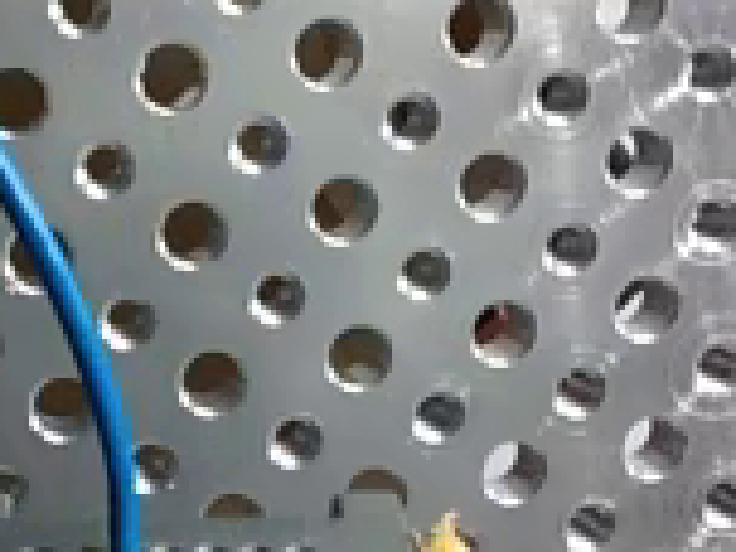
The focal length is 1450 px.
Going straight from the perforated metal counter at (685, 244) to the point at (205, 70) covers 7.0 cm.
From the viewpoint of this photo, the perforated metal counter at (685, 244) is 20.7 cm away.
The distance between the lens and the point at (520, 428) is 20.5 cm.
